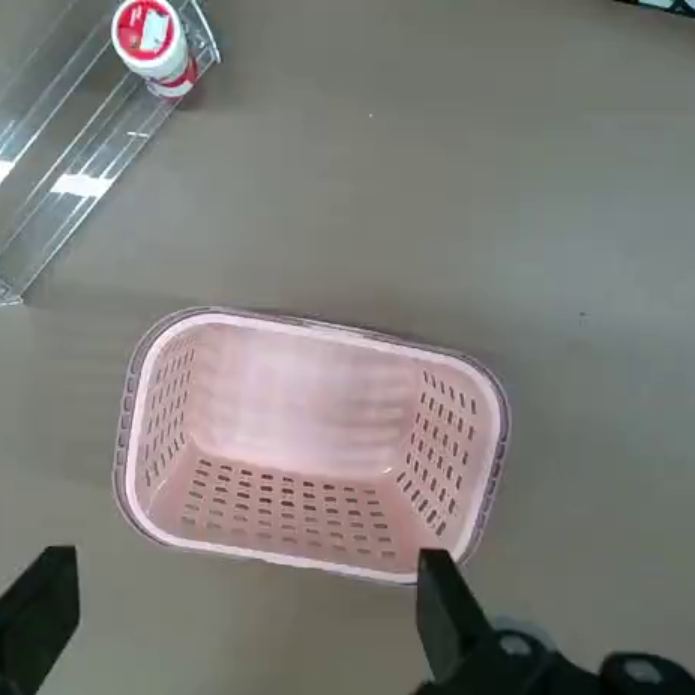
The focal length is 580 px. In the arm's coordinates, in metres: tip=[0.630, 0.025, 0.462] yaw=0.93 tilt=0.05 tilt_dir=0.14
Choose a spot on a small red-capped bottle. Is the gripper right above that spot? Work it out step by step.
Small red-capped bottle: pixel (152, 36)
Where the gripper would land: (264, 345)
Error right in the picture ≈ -0.083 m
Error up in the picture ≈ 0.255 m
Picture right, in the arm's axes = (cos(yaw), sin(yaw)) = (cos(0.93), sin(0.93)) = (0.598, 0.802)
Picture up, in the arm's axes = (-sin(yaw), cos(yaw)) = (-0.802, 0.598)
Move = error right · picture right + error up · picture up = -0.083 · (0.598, 0.802) + 0.255 · (-0.802, 0.598) = (-0.254, 0.086) m
Target = tip + move = (0.630, 0.025) + (-0.254, 0.086) = (0.376, 0.111) m
Length of the move = √((-0.254)² + 0.086²) = 0.268 m
Lined up (within 0.02 m)? 0.268 ≥ 0.02, so no
